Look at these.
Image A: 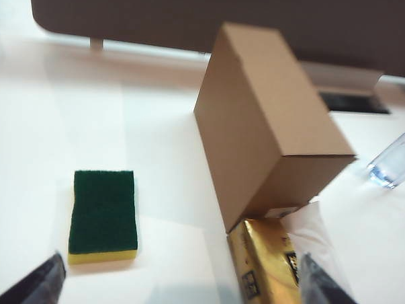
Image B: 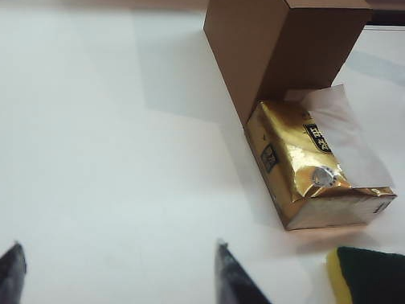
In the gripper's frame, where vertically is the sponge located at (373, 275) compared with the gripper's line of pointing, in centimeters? Down 20.3 cm
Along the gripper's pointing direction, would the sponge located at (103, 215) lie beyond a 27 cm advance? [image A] No
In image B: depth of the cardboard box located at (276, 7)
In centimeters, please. Around 37.9 cm
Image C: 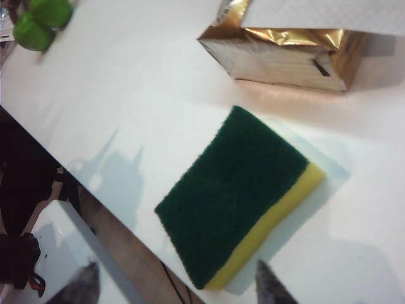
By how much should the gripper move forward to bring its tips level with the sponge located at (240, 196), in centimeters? Around 7.3 cm
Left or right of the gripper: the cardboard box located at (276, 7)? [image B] Right
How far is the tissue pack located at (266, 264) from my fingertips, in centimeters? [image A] Around 26.4 cm
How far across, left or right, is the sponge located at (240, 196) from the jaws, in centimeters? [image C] Right 2.8 cm
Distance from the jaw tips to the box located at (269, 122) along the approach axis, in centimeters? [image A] Around 22.1 cm
